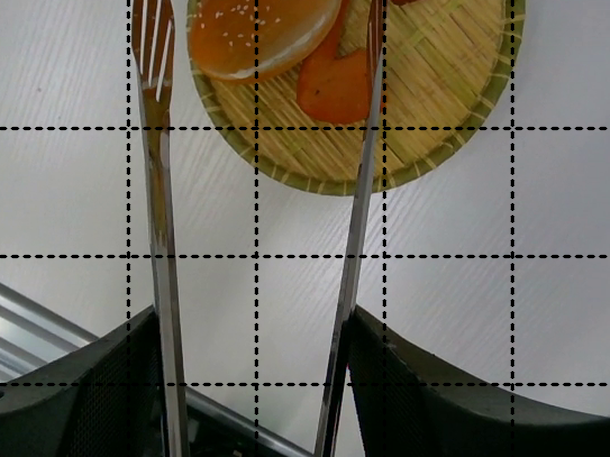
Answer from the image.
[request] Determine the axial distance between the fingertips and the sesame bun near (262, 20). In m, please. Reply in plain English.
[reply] Still 0.133 m.
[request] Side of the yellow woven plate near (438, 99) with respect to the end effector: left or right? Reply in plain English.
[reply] It's right for the yellow woven plate near (438, 99).
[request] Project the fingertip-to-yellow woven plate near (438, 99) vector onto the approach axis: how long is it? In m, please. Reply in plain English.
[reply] Something like 0.142 m.
